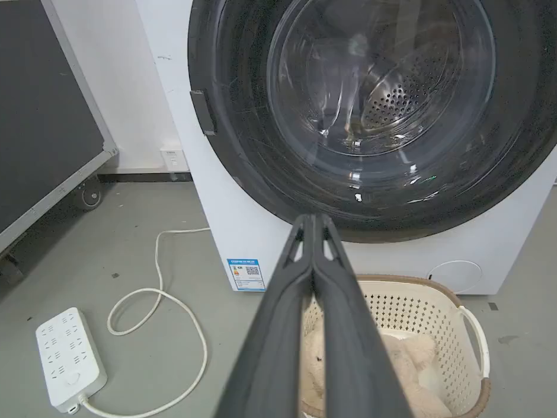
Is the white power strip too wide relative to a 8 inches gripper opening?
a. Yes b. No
b

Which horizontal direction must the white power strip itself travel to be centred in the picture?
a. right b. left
a

